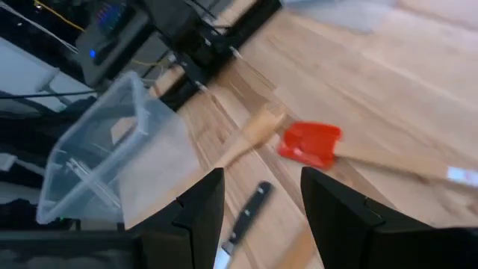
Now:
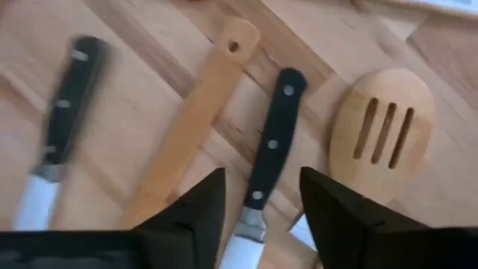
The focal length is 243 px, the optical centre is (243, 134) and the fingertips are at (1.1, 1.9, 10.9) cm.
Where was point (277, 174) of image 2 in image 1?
out of view
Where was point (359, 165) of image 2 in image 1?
out of view
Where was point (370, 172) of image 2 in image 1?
out of view
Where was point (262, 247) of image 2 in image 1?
out of view
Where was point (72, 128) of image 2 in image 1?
[246, 226]
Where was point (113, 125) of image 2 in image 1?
[266, 230]
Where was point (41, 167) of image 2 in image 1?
[225, 243]
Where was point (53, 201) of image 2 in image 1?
[224, 266]
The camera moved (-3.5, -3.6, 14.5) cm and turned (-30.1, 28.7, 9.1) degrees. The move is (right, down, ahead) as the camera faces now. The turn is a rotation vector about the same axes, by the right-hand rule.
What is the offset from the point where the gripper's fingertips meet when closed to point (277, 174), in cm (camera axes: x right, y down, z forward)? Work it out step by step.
In image 1: out of view, so can't triangulate
Depth by eye: about 16.5 cm
Right of the camera = (x - centre x) * depth / focal length = (277 - 243) * 16.5 / 243 = 2.3 cm
Down from the camera = (y - centre y) * depth / focal length = (174 - 134) * 16.5 / 243 = 2.7 cm
From the fingertips = (right, down, depth) - fingertips = (2.3, 2.7, 16.5) - (1.1, 1.9, 10.9) = (1.2, 0.8, 5.6) cm
Would closing now pinch that exact spot? no
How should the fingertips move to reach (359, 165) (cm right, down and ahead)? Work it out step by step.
In image 1: out of view, so can't triangulate
Depth by eye: about 16.3 cm
Right of the camera = (x - centre x) * depth / focal length = (359 - 243) * 16.3 / 243 = 7.8 cm
Down from the camera = (y - centre y) * depth / focal length = (165 - 134) * 16.3 / 243 = 2.1 cm
From the fingertips = (right, down, depth) - fingertips = (7.8, 2.1, 16.3) - (1.1, 1.9, 10.9) = (6.7, 0.2, 5.4) cm
Would closing now pinch that exact spot? no
